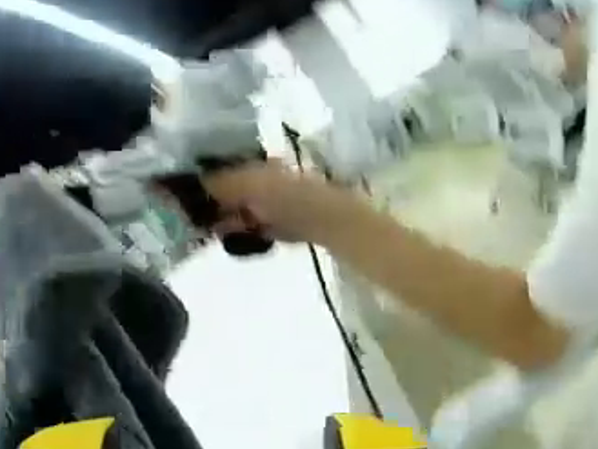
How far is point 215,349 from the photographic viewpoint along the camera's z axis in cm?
42.8

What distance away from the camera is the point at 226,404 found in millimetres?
315

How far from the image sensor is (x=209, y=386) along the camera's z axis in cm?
34.5

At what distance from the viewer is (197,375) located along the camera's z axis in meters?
0.367
